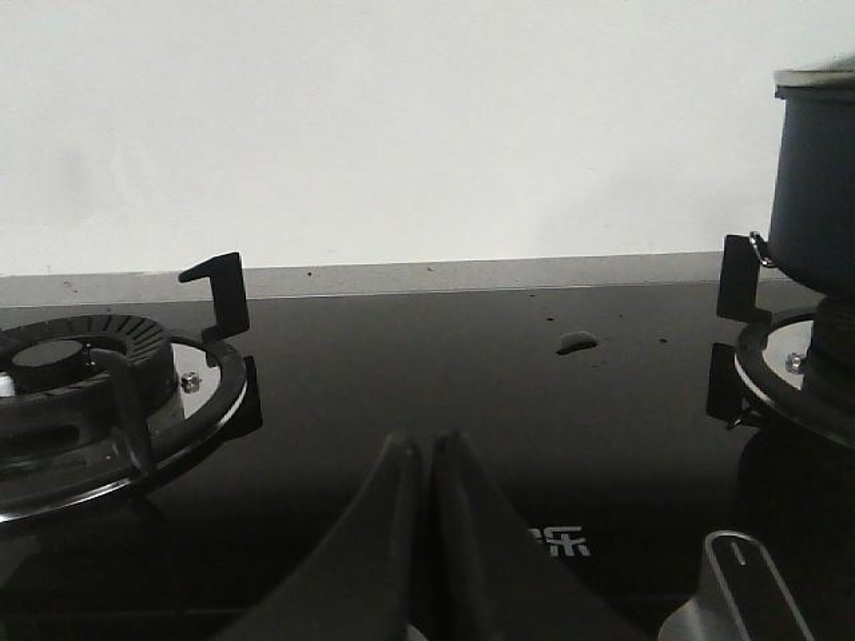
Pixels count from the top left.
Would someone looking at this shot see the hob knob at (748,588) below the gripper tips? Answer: yes
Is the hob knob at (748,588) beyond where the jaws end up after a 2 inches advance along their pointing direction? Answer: no
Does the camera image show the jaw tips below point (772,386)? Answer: yes
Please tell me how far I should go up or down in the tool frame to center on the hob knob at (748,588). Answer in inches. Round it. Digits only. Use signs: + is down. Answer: 2
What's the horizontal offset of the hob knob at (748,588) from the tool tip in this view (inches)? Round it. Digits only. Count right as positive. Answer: 3
